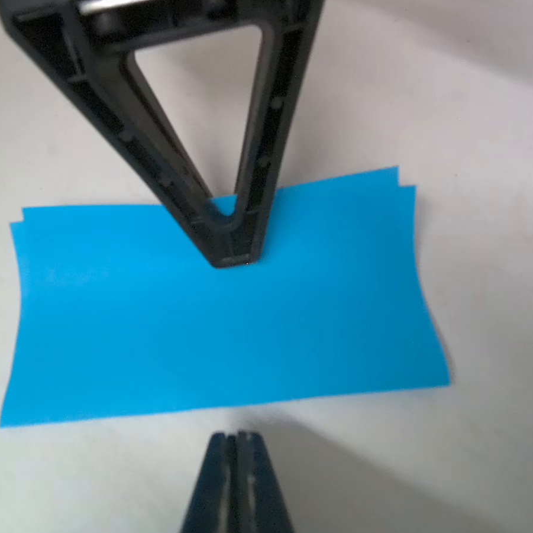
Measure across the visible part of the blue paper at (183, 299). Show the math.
Actual size ≈ 12.2 cm
Edges: (21, 316), (416, 277)
Size in the image = √((416 - 21)² + (316 - 277)²) = 397 px
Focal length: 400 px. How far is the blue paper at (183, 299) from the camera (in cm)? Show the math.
Distance from the camera = focal length × actual size / size in the image = 400 × 12.2 / 397 = 12.3 cm
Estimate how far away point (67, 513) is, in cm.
9.8
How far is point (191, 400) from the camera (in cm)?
10.9
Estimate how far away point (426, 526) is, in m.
0.093
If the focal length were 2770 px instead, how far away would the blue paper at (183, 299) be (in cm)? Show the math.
Distance from the camera = focal length × actual size / size in the image = 2770 × 12.2 / 397 = 85.1 cm
